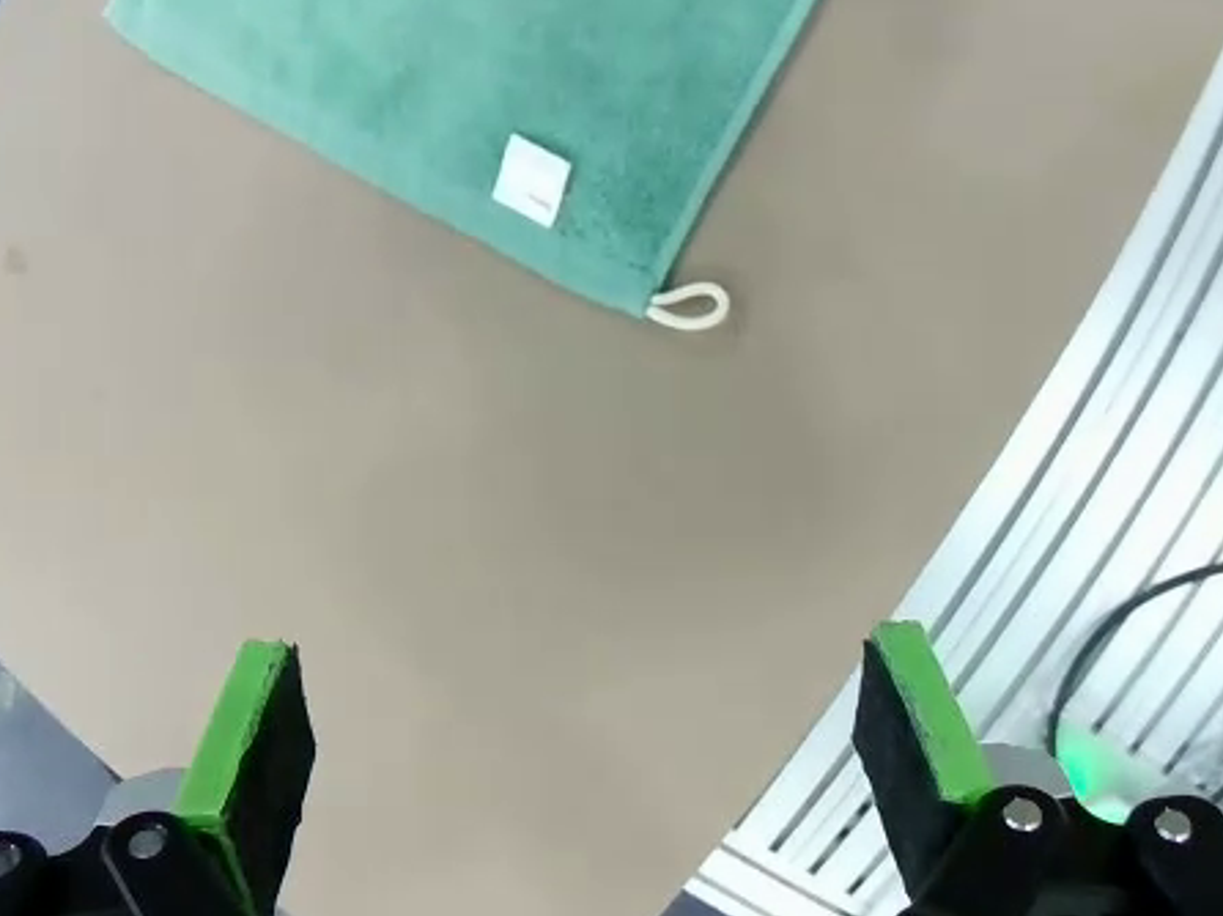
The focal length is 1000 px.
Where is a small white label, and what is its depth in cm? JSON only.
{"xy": [536, 176], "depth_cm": 41.9}
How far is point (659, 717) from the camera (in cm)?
43.4
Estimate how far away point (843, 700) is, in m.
0.546
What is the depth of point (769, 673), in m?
0.416
